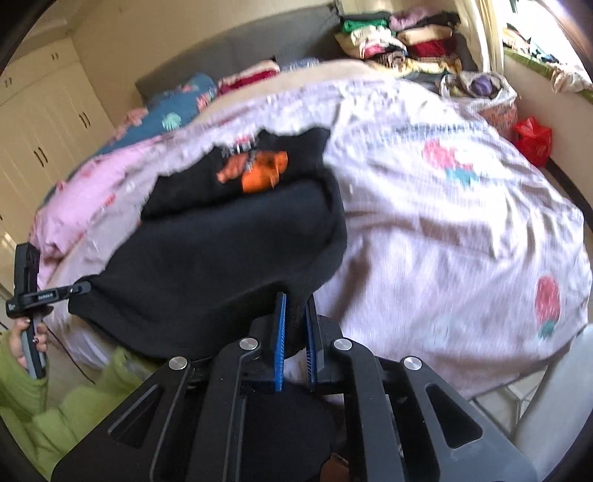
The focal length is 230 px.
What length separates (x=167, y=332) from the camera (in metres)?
0.22

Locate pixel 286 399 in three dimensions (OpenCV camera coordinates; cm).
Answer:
(-0.7, 13.6, 16.5)

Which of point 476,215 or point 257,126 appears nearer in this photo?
point 476,215

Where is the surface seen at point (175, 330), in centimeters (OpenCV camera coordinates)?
(-13.4, 9.8, 21.9)

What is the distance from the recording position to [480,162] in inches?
9.91

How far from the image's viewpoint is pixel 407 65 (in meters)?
1.06

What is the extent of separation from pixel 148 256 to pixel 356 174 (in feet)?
1.13

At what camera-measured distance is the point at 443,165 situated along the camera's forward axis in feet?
0.88

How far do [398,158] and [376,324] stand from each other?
25.2cm

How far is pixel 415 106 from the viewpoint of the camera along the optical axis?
41.9cm

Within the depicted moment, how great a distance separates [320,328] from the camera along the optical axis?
0.09m

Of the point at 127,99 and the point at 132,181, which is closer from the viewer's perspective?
the point at 132,181

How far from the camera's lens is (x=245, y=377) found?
64 millimetres

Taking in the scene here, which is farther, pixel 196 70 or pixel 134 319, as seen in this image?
pixel 196 70

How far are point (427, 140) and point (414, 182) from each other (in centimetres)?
13.3

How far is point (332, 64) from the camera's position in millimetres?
1207

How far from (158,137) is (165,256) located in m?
1.01

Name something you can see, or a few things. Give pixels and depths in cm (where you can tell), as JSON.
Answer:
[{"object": "red bag", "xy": [532, 139]}, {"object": "white chair", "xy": [556, 408]}, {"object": "strawberry-print pink bedspread", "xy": [444, 223], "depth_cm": 19.9}]
